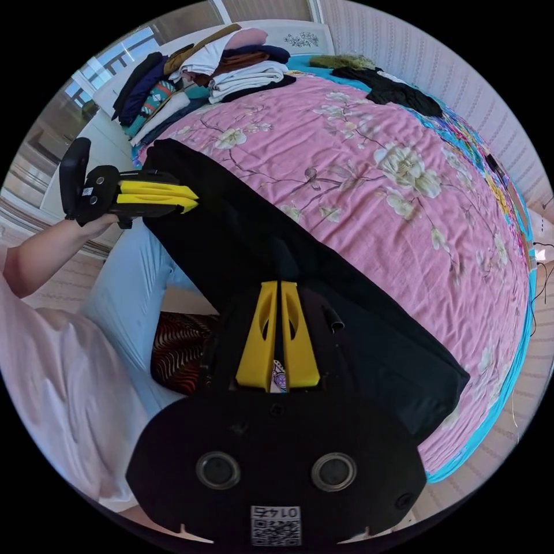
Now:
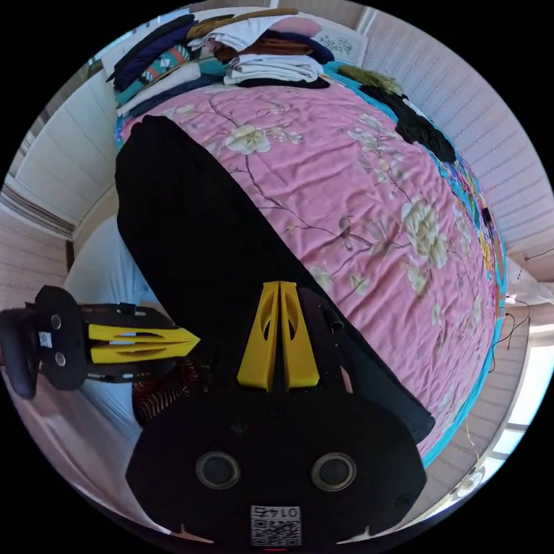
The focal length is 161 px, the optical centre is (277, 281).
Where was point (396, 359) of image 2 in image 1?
[394, 284]
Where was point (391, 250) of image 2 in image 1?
[361, 183]
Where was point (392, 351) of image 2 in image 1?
[386, 275]
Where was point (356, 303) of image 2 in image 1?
[330, 229]
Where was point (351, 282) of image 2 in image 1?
[321, 212]
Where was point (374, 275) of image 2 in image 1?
[346, 205]
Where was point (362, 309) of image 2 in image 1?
[337, 233]
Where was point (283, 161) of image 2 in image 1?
[256, 145]
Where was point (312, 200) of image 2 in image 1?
[280, 163]
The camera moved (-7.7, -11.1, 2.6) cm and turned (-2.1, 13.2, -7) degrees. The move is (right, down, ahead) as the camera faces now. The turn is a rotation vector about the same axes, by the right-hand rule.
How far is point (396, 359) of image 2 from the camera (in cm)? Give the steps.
Match in image 1: (394, 284)
Lens distortion: too large to triangulate
Estimated depth ~ 20.2 cm
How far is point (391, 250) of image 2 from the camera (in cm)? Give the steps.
Match in image 1: (361, 183)
Lens distortion: too large to triangulate
Estimated depth ~ 22.6 cm
